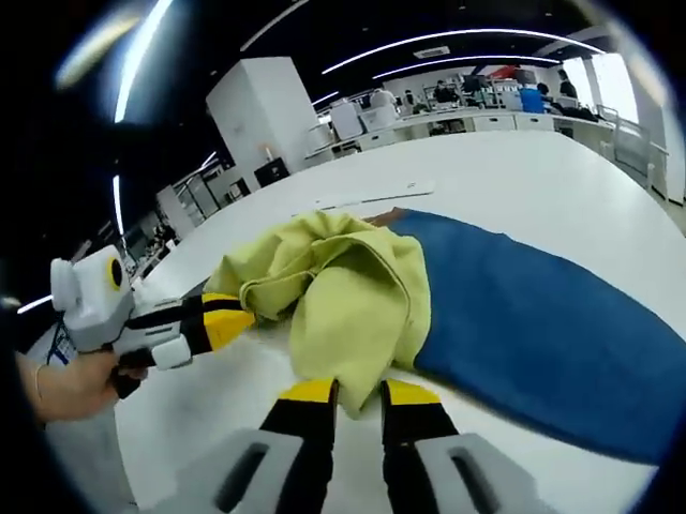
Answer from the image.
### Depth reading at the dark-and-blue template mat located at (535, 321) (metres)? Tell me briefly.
That's 0.105 m.

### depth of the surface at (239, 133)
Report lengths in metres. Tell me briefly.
That's 2.398 m.

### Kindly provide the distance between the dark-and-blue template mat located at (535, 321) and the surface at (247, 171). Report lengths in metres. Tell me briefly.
Roughly 3.484 m.

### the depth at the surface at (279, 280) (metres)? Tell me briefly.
Looks like 0.167 m.

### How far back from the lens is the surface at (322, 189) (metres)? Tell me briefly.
0.540 m from the camera.

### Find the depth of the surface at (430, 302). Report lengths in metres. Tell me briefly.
About 0.149 m.

